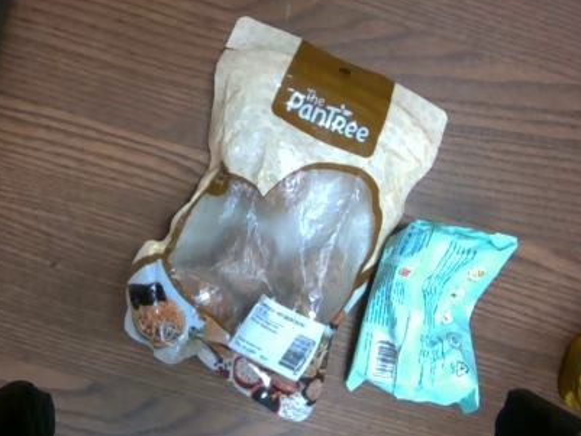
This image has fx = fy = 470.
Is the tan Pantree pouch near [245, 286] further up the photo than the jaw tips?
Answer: Yes.
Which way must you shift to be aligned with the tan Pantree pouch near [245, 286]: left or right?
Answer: Left.
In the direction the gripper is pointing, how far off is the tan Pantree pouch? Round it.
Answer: 0.17 m.
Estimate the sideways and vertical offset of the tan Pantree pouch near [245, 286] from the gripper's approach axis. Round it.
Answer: 0.01 m left, 0.07 m down.
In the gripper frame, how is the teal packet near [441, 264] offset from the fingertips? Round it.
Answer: 0.10 m right, 0.07 m down, 0.18 m forward.
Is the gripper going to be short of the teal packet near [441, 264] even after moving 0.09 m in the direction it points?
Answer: Yes.
